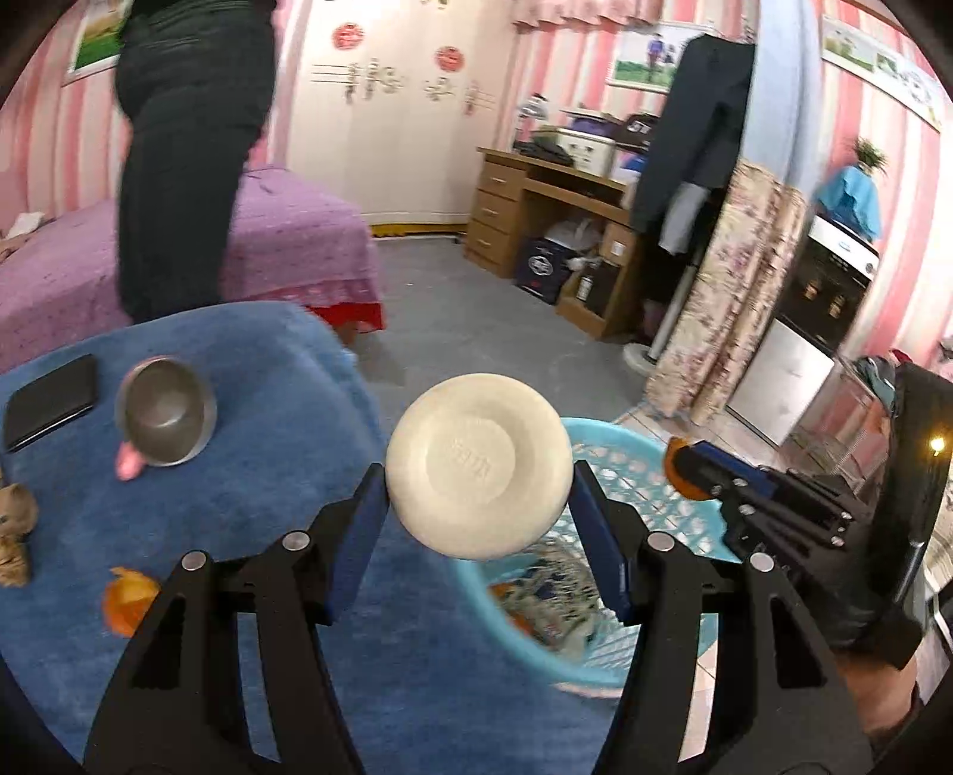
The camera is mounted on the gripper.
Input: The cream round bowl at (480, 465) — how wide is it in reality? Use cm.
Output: 5.5
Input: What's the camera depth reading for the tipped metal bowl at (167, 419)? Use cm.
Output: 22.3
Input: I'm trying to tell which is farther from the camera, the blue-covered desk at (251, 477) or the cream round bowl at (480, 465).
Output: blue-covered desk
